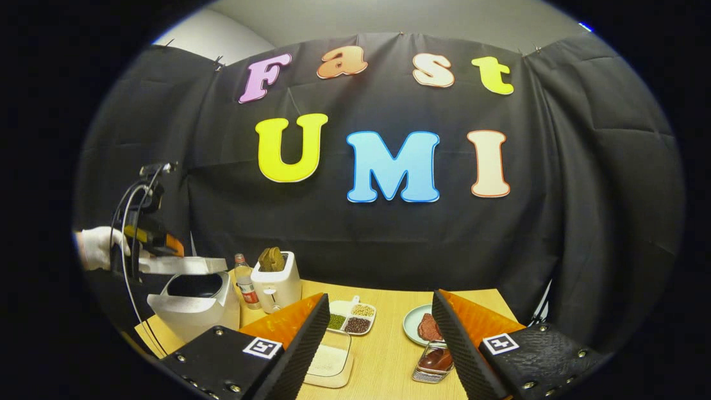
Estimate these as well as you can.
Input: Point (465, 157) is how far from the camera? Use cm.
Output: 68
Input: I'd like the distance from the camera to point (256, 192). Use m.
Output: 0.84
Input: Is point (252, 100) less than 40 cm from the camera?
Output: Nope
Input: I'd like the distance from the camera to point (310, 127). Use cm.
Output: 78
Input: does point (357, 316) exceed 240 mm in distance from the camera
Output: Yep
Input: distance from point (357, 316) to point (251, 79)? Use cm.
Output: 128
